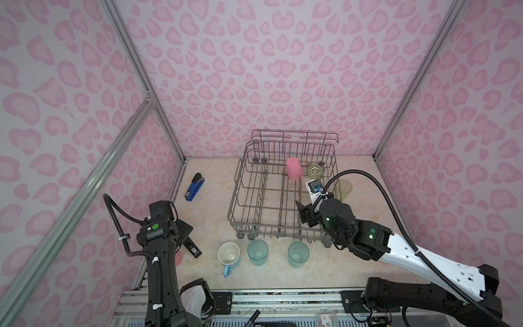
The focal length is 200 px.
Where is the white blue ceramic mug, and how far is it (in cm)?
(228, 254), 85.0 cm
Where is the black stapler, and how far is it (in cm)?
(194, 250), 84.3 cm
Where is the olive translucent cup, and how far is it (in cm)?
(345, 185), 98.4 cm
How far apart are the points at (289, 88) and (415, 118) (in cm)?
60.4
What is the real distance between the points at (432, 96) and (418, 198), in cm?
44.8
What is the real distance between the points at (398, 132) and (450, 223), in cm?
49.4
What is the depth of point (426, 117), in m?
0.883
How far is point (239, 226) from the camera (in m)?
0.812
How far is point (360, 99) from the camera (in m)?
0.990
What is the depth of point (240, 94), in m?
0.972
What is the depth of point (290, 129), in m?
1.115
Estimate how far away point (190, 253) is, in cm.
86.5
